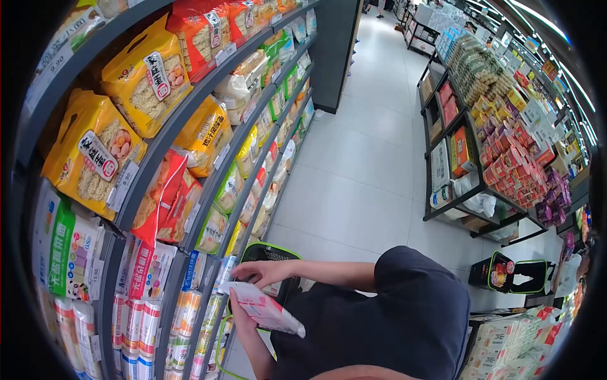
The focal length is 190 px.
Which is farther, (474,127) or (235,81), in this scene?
(474,127)

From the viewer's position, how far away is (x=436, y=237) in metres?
1.664

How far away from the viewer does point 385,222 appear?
1856 millimetres

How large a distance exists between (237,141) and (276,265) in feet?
1.560

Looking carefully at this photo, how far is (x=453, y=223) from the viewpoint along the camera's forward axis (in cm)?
157.6

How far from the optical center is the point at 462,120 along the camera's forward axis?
1289 millimetres

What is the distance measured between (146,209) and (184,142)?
24.1 cm

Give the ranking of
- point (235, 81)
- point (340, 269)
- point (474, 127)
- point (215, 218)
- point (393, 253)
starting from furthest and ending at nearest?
point (474, 127) > point (215, 218) > point (235, 81) > point (340, 269) > point (393, 253)

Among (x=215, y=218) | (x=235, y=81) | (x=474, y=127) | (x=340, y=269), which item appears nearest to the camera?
(x=340, y=269)

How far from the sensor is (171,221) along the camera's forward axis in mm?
435

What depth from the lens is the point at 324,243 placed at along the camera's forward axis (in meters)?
1.674

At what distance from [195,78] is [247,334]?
26.78 inches

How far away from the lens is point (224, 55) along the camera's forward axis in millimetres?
415

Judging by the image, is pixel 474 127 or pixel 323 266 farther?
pixel 474 127

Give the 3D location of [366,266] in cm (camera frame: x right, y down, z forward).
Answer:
(13.7, 18.4, 41.9)

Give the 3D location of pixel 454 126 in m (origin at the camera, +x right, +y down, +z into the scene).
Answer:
(1.427, -0.601, 1.433)

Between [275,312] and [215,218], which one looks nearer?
[275,312]

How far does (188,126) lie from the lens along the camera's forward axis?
490mm

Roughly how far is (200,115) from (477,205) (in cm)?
181.4

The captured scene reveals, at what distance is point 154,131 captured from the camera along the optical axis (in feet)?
0.972

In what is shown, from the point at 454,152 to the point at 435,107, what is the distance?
104.3cm

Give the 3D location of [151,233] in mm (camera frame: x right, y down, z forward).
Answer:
(-372, 106, 339)

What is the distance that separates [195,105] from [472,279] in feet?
8.648
